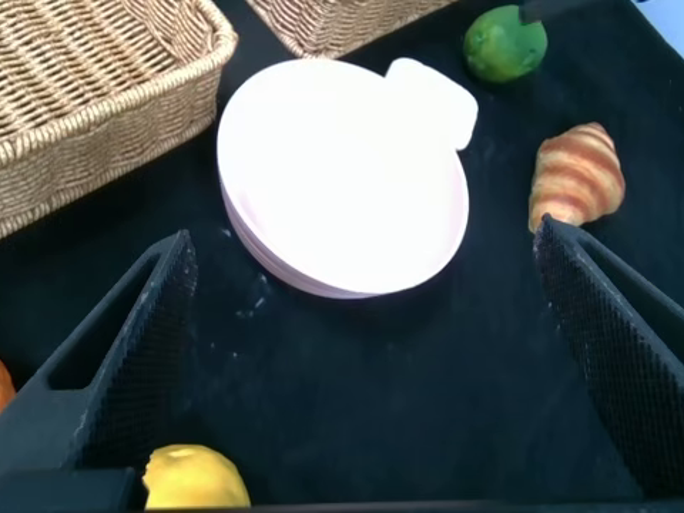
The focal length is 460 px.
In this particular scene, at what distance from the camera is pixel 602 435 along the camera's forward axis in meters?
0.339

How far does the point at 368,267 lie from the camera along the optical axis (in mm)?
277

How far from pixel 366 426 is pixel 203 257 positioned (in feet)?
0.462

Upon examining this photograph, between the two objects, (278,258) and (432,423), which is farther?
(432,423)

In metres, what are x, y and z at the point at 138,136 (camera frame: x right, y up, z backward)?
(-0.116, 0.069, -0.258)

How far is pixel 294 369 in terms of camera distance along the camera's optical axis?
27.1 centimetres

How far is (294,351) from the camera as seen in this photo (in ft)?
0.902

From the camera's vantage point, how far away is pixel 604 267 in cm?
10.0

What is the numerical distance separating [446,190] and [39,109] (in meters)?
0.248

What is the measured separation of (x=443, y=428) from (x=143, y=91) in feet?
0.854

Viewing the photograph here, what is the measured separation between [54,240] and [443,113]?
0.978 feet

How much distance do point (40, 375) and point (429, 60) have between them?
438 mm

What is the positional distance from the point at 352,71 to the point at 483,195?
16.7cm

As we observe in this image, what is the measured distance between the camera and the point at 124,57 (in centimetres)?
30.3

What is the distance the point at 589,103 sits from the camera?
51.3 centimetres

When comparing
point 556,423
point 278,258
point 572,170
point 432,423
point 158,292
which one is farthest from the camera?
point 572,170

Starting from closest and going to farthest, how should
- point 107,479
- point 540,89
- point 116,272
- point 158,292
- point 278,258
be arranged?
point 107,479, point 158,292, point 278,258, point 116,272, point 540,89

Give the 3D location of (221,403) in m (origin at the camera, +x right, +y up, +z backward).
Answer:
(-0.065, -0.080, -0.247)

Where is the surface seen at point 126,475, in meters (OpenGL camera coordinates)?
(-0.029, -0.029, -0.060)

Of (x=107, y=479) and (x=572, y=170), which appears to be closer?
(x=107, y=479)

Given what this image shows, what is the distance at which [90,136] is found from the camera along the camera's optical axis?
22.3cm

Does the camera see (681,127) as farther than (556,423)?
Yes

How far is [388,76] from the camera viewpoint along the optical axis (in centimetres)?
37.2
